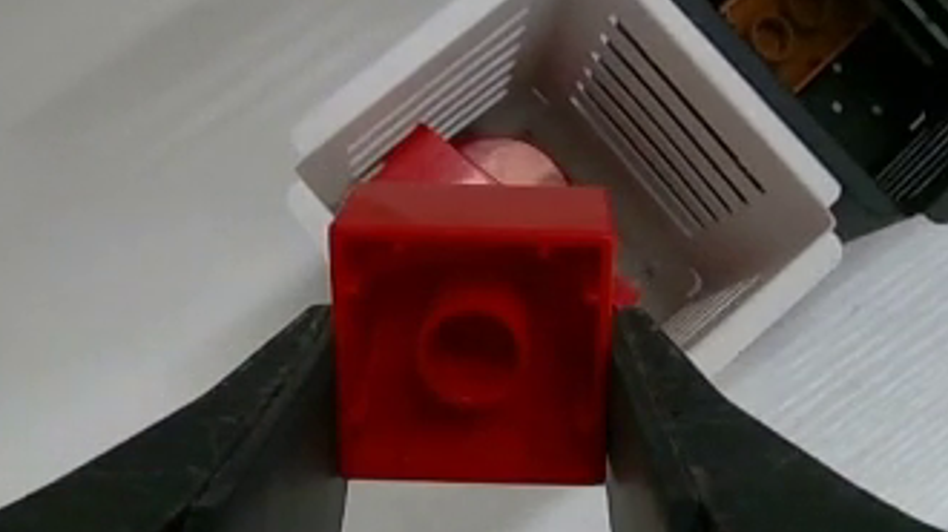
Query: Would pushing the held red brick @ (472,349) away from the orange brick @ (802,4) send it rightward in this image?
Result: no
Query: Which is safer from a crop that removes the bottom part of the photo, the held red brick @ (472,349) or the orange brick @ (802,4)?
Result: the orange brick
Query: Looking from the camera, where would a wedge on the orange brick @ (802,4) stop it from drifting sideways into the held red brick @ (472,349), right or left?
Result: left
